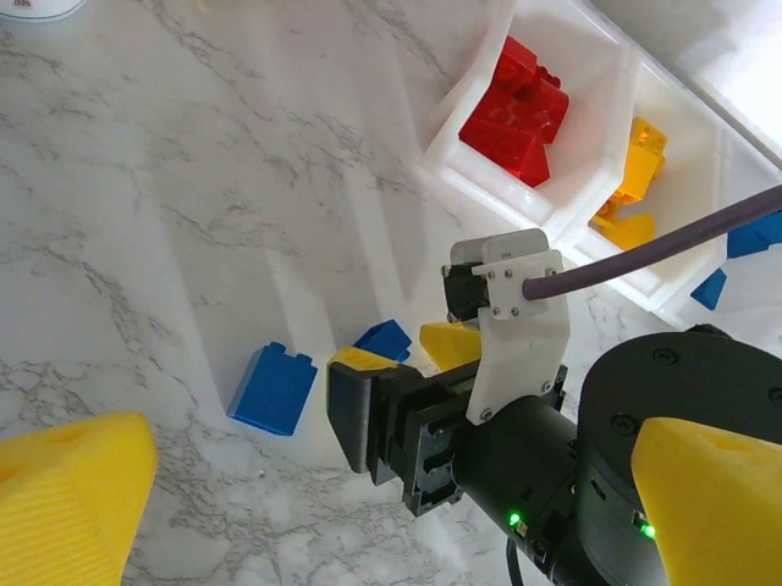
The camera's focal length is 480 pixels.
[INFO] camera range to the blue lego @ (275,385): 0.247 m
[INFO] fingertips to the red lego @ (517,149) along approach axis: 0.282 m
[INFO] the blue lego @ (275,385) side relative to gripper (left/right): Left
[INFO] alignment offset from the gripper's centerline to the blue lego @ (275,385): 0.062 m left, 0.091 m down
